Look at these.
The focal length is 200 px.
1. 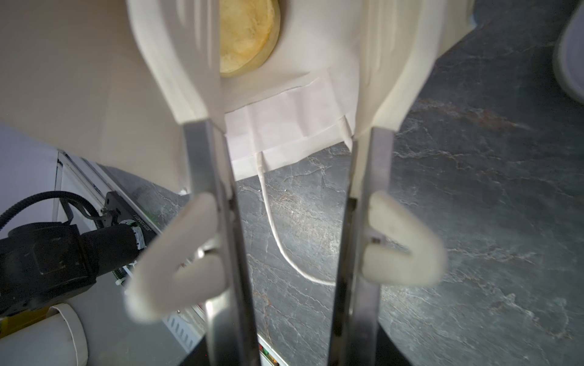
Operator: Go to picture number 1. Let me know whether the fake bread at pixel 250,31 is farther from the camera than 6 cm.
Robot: yes
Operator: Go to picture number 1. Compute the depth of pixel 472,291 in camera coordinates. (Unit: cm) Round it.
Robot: 16
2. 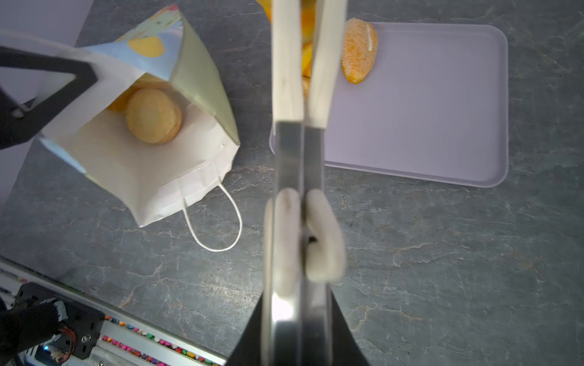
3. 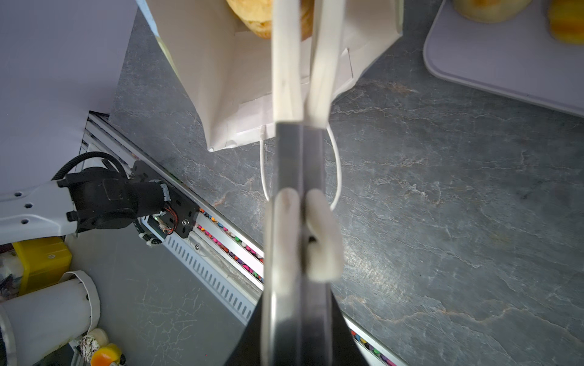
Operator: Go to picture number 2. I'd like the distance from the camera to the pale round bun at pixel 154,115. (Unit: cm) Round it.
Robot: 37
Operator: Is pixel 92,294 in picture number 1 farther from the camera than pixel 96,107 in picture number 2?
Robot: yes
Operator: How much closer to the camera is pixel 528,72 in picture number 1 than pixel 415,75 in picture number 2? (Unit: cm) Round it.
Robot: 23
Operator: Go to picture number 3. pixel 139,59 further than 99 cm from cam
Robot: no
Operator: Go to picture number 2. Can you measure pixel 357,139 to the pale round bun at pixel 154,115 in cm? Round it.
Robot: 37
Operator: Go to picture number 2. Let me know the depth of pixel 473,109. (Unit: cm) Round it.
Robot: 34
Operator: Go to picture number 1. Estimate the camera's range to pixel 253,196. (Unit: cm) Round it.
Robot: 24
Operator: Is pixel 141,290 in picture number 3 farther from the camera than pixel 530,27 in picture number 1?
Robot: yes
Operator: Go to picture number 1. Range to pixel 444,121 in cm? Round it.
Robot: 16
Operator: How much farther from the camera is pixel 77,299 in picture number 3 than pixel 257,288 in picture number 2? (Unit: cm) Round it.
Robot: 16
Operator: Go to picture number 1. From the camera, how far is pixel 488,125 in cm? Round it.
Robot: 15
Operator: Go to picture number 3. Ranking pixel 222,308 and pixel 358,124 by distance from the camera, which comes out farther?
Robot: pixel 222,308
